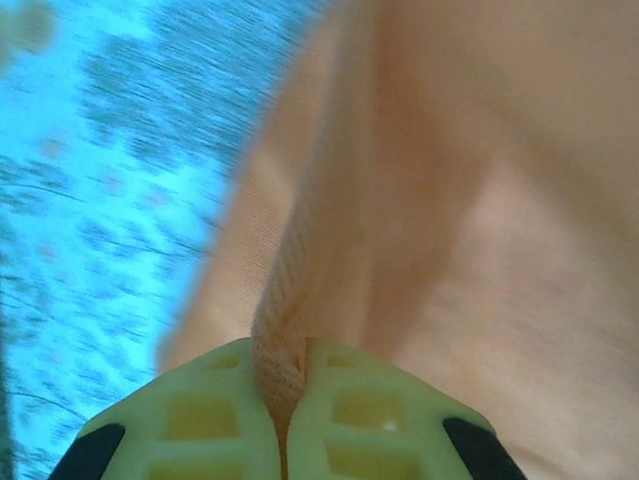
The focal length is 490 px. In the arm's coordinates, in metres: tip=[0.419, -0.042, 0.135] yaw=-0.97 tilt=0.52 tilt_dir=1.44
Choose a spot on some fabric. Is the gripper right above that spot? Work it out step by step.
Fabric: pixel (452, 211)
Going straight down, the gripper lands at: (383, 251)
Error right in the picture ~ 0.023 m
Error up in the picture ~ 0.016 m
Picture right, in the arm's axes = (cos(yaw), sin(yaw)) = (cos(-0.97), sin(-0.97)) = (0.565, -0.825)
Picture up, in the arm's axes = (-sin(yaw), cos(yaw)) = (0.825, 0.565)
Move = error right * picture right + error up * picture up = 0.023 * (0.565, -0.825) + 0.016 * (0.825, 0.565) = (0.026, -0.010) m
Goal = tip + move = (0.419, -0.042) + (0.026, -0.010) = (0.445, -0.052) m
Distance to move = sqrt(0.026**2 + (-0.010)**2) = 0.028 m
Lined up (within 0.02 m)? 0.028 >= 0.02, so no
